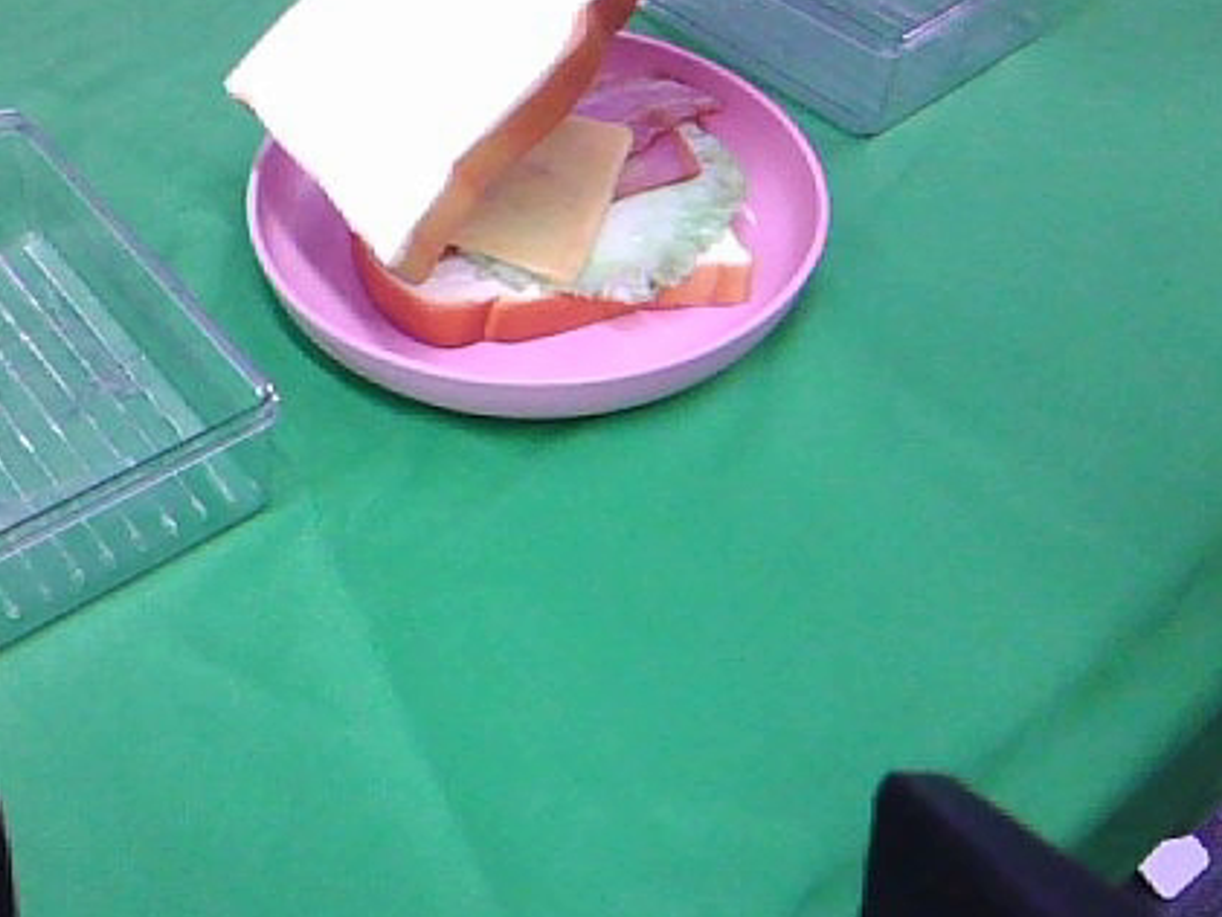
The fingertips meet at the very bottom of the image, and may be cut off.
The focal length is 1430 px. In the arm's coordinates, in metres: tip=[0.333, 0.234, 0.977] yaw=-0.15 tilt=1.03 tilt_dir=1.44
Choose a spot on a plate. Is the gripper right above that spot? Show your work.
Plate: at (622, 364)
Where the gripper would land: below the picture
Gap right in the picture ≈ 0.065 m
Gap up in the picture ≈ 0.296 m
Picture right, in the arm's axes = (cos(yaw), sin(yaw)) = (cos(-0.15), sin(-0.15)) = (0.989, -0.149)
Picture up, in the arm's axes = (-sin(yaw), cos(yaw)) = (0.149, 0.989)
Move = gap right * picture right + gap up * picture up = 0.065 * (0.989, -0.149) + 0.296 * (0.149, 0.989) = (0.108, 0.283) m
Target = tip + move = (0.333, 0.234) + (0.108, 0.283) = (0.441, 0.517) m
Distance to move = sqrt(0.108^2 + 0.283^2) = 0.303 m
Lined up (within 0.02 m)? 0.303 >= 0.02, so no
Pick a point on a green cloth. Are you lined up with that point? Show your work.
Green cloth: at (433, 808)
Where the gripper would land: below the picture
Gap right in the picture ≈ 0.000 m
Gap up in the picture ≈ 0.131 m
Picture right, in the arm's axes = (cos(yaw), sin(yaw)) = (cos(-0.15), sin(-0.15)) = (0.989, -0.149)
Picture up, in the arm's axes = (-sin(yaw), cos(yaw)) = (0.149, 0.989)
Move = gap right * picture right + gap up * picture up = 0.000 * (0.989, -0.149) + 0.131 * (0.149, 0.989) = (0.020, 0.130) m
Target = tip + move = (0.333, 0.234) + (0.020, 0.130) = (0.353, 0.364) m
Distance to move = sqrt(0.020^2 + 0.130^2) = 0.132 m
Lined up (within 0.02 m)? 0.132 >= 0.02, so no
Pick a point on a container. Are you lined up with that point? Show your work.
Container: at (4, 416)
Where the gripper would land: below the picture
Gap right in the picture ≈ -0.147 m
Gap up in the picture ≈ 0.281 m
Picture right, in the arm's axes = (cos(yaw), sin(yaw)) = (cos(-0.15), sin(-0.15)) = (0.989, -0.149)
Picture up, in the arm's axes = (-sin(yaw), cos(yaw)) = (0.149, 0.989)
Move = gap right * picture right + gap up * picture up = -0.147 * (0.989, -0.149) + 0.281 * (0.149, 0.989) = (-0.104, 0.300) m
Target = tip + move = (0.333, 0.234) + (-0.104, 0.300) = (0.229, 0.534) m
Distance to move = sqrt((-0.104)^2 + 0.300^2) = 0.318 m
Lined up (within 0.02 m)? 0.318 >= 0.02, so no
